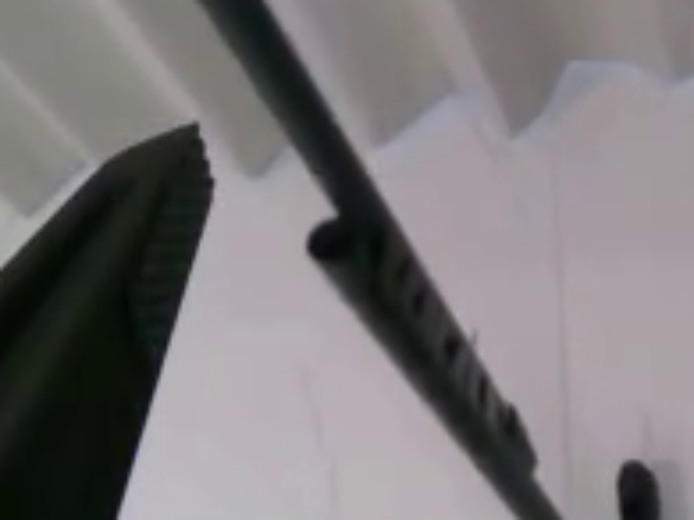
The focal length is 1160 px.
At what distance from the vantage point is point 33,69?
4.969 ft

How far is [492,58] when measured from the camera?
1.413 m

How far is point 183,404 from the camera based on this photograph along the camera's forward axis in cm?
143.2

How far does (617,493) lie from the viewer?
113.9cm

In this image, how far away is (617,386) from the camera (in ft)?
4.039

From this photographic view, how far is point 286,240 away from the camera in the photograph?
1510 millimetres

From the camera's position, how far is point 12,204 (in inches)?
67.03

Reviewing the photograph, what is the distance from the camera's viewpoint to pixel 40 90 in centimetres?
154.3

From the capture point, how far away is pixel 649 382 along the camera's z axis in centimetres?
121.8
